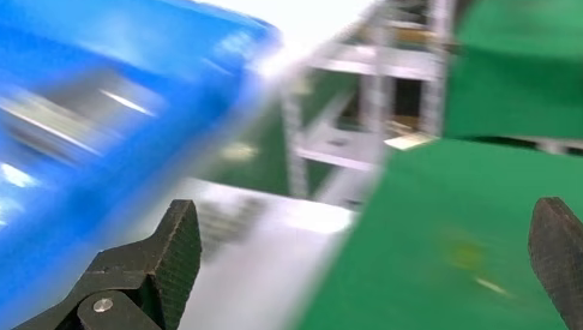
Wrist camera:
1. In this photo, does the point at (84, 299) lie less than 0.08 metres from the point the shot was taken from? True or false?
false
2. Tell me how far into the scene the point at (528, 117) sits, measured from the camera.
around 124.2 centimetres
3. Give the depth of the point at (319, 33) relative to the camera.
around 54.1 centimetres
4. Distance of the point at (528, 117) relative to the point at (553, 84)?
around 9.7 centimetres
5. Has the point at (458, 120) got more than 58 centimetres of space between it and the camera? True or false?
true
